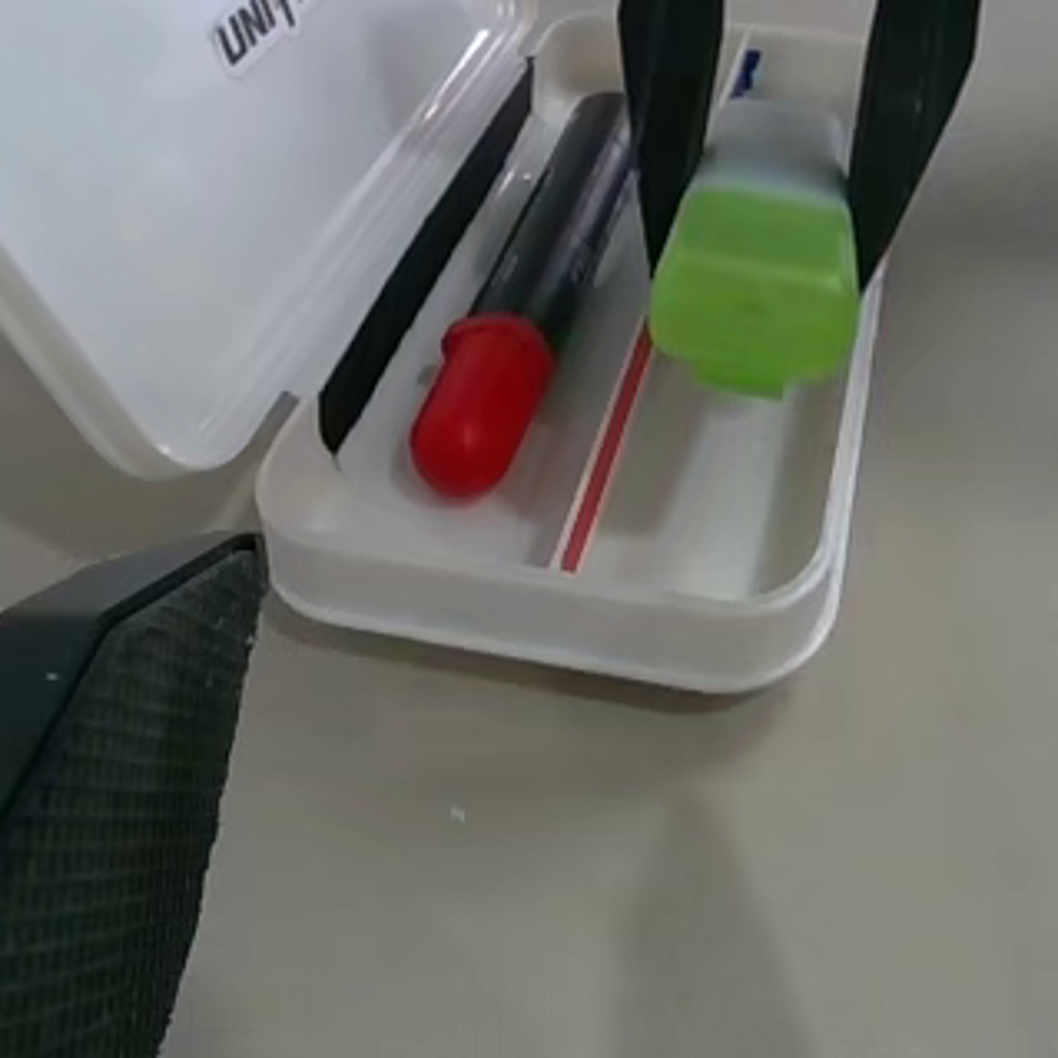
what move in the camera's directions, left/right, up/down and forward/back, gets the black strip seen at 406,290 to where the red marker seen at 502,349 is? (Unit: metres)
0.019 metres right, 0.013 metres down, 0.018 metres back
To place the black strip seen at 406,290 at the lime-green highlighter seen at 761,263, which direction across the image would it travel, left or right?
Right
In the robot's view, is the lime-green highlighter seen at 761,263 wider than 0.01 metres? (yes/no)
Yes
